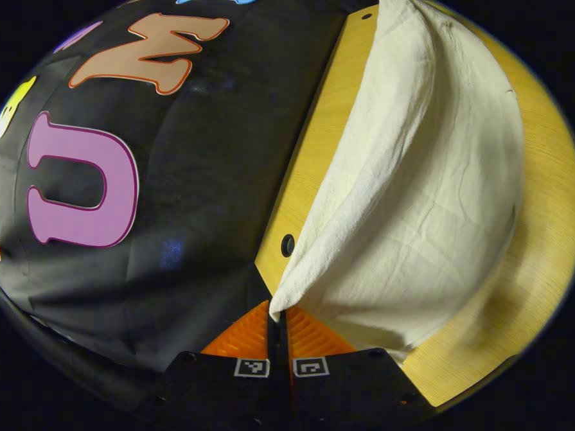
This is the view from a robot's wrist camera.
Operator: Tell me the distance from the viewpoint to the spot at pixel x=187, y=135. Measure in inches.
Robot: Approximately 13.8 in.
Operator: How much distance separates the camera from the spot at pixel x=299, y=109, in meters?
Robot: The camera is 0.465 m from the spot at pixel x=299, y=109.
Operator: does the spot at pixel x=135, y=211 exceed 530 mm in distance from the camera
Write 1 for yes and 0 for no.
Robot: 0
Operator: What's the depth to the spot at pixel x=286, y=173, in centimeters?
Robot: It's roughly 50.8 cm from the lens.
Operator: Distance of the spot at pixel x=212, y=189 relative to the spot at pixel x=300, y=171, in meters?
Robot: Around 0.201 m.
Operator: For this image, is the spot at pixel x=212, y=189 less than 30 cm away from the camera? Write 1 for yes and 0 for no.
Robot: 0
